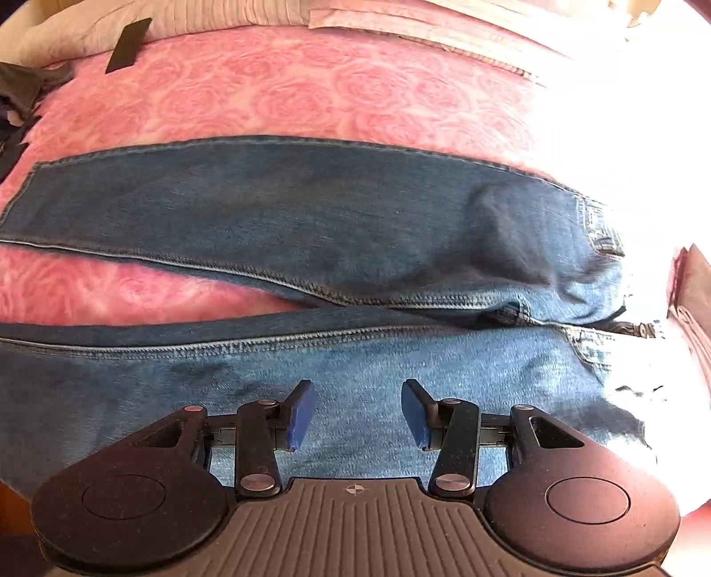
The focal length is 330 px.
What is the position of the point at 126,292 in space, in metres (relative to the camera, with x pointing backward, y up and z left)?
(-0.254, 0.011, 0.198)

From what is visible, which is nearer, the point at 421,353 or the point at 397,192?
the point at 421,353

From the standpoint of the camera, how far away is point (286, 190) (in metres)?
0.316

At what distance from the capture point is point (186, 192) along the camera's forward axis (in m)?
0.304

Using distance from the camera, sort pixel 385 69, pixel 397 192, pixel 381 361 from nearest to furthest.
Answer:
pixel 381 361, pixel 397 192, pixel 385 69

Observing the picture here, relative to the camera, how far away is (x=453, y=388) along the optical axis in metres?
0.235

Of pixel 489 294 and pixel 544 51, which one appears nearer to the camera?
pixel 489 294

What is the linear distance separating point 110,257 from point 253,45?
48.3 centimetres

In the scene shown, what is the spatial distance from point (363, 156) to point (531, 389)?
0.974ft

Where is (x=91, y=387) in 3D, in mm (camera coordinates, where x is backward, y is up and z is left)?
(-212, -69, 211)

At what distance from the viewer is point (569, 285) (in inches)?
11.56

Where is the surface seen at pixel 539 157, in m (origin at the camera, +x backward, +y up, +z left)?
(-0.436, 0.239, -0.316)

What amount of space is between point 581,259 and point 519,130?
10.89 inches

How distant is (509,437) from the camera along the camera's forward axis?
0.079 meters

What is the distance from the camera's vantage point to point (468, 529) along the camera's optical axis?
0.043 m

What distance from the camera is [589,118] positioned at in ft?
1.679

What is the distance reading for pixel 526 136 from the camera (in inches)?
17.95

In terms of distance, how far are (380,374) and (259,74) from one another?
0.474 m

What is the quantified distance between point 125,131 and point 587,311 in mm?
620

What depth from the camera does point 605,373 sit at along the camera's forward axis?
0.252 metres

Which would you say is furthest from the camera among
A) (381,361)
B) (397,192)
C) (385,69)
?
(385,69)

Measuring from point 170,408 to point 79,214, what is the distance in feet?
0.858

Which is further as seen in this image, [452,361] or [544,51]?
[544,51]
